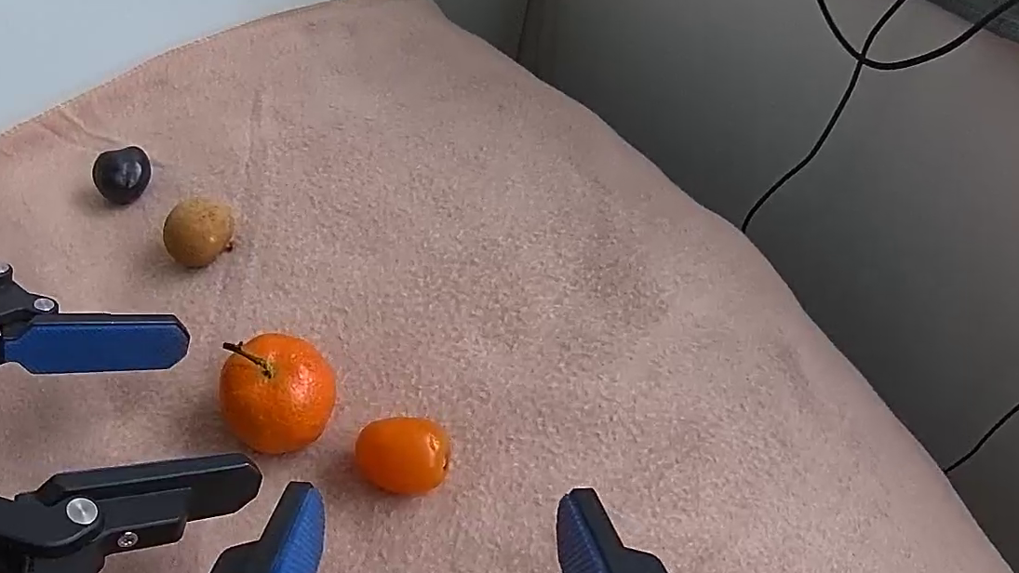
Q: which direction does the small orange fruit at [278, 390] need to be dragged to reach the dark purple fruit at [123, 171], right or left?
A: left
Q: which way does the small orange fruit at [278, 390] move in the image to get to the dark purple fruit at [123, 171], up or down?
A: up
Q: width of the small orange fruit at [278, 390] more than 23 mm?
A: Yes.
